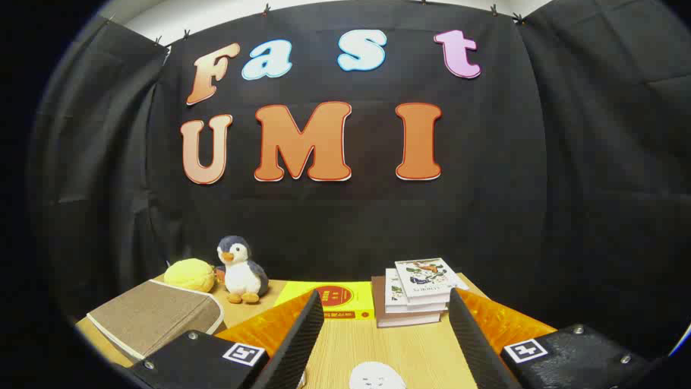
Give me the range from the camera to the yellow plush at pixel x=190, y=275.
Approximately 587 millimetres.
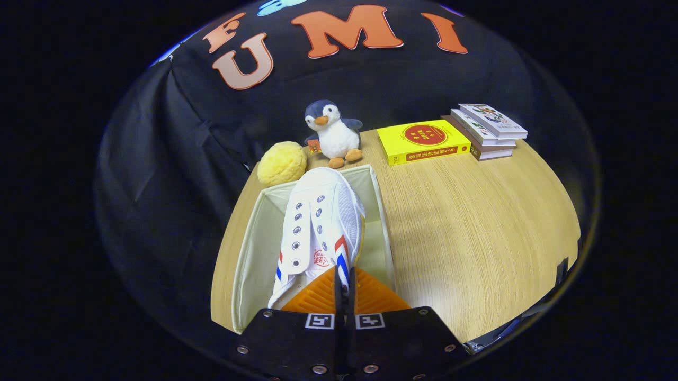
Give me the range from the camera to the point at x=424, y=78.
Approximately 464 millimetres.
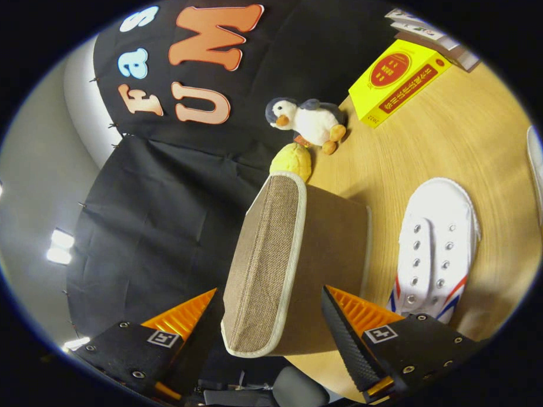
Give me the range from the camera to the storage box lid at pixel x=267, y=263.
Approximately 182 millimetres.
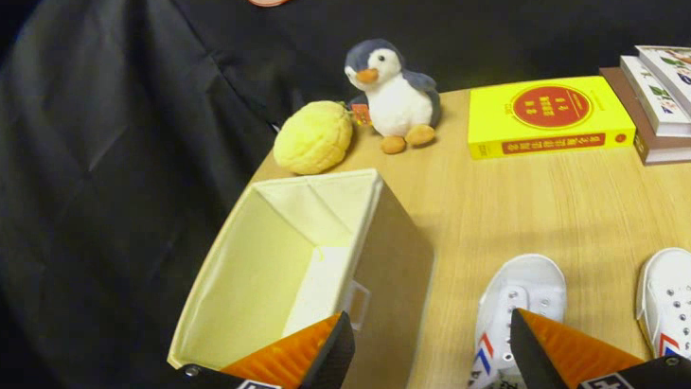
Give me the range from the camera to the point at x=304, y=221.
Approximately 403 millimetres.
